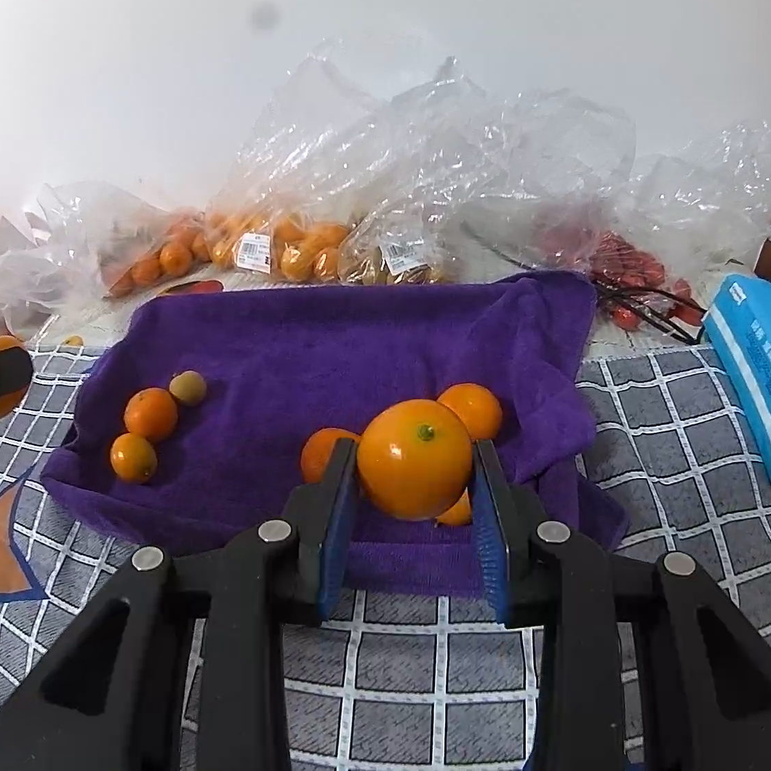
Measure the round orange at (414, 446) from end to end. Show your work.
Actual size ≈ 3.2 cm
Edge pixels: (414, 399), (414, 520)
Apparent size = 520 - 399 = 121 px
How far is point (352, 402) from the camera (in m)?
0.283
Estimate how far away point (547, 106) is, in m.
0.209
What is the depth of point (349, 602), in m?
0.188
